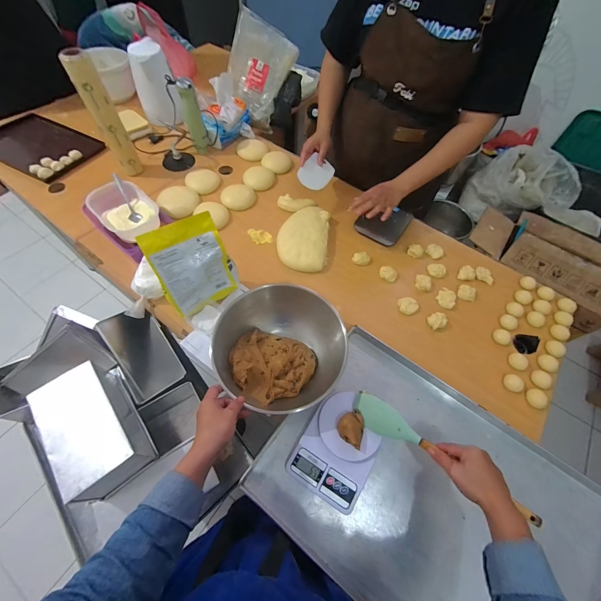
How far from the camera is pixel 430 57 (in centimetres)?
61.5

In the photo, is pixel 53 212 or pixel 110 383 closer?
pixel 110 383

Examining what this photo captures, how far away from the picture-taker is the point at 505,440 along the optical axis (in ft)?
1.832

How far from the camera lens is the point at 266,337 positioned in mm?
628

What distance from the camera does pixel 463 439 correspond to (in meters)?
0.565

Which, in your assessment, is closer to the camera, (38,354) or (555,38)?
(38,354)

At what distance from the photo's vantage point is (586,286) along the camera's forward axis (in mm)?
750

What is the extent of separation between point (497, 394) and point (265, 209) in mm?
799

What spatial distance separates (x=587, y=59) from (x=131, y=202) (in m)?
2.184

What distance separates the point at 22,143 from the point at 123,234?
0.677 meters

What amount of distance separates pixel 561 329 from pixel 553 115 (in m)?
1.613

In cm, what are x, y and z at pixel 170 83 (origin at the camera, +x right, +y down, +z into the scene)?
(-39.4, -65.8, 84.5)

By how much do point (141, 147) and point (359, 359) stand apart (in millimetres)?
1042

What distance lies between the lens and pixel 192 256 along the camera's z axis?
24.00 inches

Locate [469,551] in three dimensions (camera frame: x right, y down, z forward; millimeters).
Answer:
(288, 428, 467)

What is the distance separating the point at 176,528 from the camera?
1.117 ft

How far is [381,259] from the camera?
0.791 meters

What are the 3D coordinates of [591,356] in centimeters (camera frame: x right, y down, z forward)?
(151.5, 28.8, 142.7)

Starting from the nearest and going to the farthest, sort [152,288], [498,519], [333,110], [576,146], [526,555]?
[526,555]
[498,519]
[152,288]
[333,110]
[576,146]

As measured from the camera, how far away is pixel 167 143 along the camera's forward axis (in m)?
1.063

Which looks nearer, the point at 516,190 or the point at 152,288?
the point at 152,288

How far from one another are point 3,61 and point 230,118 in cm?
99.7

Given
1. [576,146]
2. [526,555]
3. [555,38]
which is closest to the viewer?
[526,555]
